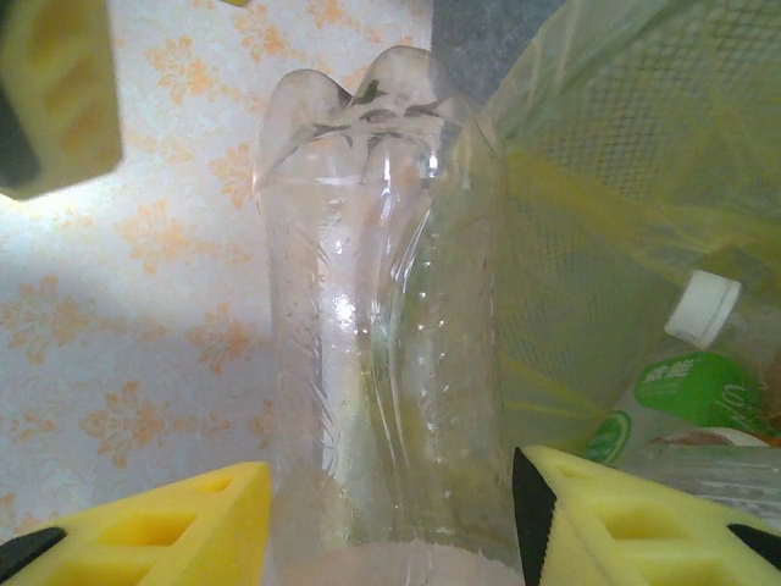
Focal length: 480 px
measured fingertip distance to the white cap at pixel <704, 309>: 0.17 m
